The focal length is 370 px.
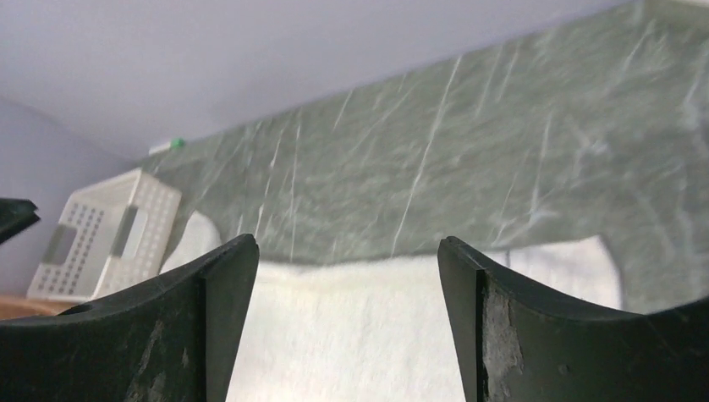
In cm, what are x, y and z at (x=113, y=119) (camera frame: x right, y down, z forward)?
(-46.3, -15.6, 70.8)

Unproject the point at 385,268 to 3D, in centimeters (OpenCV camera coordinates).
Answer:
(3.0, 6.6, 35.9)

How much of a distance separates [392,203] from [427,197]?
0.128 feet

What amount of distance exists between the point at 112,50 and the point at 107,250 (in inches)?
17.05

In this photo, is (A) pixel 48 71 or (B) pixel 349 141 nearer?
(B) pixel 349 141

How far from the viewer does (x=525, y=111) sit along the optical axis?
334 millimetres

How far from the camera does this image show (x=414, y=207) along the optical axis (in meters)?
0.366

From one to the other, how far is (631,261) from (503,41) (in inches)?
9.83

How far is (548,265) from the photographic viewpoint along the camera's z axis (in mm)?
277

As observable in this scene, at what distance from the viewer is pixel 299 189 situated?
476 mm

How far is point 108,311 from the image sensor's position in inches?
2.87

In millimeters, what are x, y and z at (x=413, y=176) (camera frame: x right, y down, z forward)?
(61, -26, 381)

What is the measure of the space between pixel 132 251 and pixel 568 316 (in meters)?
0.623

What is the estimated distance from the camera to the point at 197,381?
0.316ft

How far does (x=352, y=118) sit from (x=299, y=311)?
0.796 ft

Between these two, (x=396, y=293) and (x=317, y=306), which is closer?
(x=396, y=293)

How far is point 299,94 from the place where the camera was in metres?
0.532

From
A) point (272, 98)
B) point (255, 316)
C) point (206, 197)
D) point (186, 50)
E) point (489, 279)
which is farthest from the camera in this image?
point (206, 197)

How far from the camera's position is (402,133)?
1.350 ft

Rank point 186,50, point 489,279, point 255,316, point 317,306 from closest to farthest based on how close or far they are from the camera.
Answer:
point 489,279
point 317,306
point 255,316
point 186,50

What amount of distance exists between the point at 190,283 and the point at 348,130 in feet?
1.273

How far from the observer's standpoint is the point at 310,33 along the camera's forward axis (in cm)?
42.1

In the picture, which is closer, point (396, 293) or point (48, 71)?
point (396, 293)
